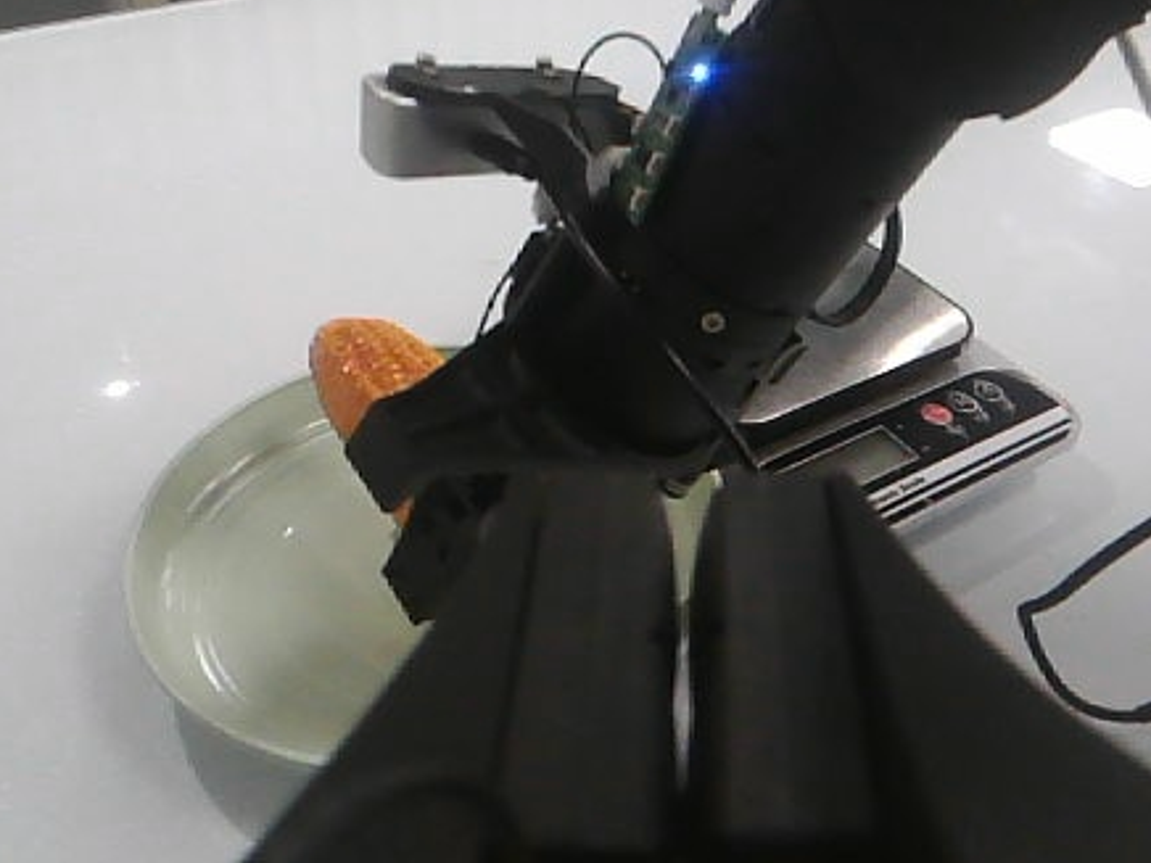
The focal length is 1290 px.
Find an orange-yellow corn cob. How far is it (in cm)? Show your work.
Position in the image: (362, 357)
Edges: (320, 394), (402, 328)
Apparent size = √((402 − 320)² + (394 − 328)²) = 105 px
Actual size ≈ 3.5 cm
Depth = focal length × actual size / apparent size = 1290 × 3.5 / 105 = 43.0 cm
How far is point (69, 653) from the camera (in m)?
0.41
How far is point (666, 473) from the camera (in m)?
0.34
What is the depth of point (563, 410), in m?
0.33
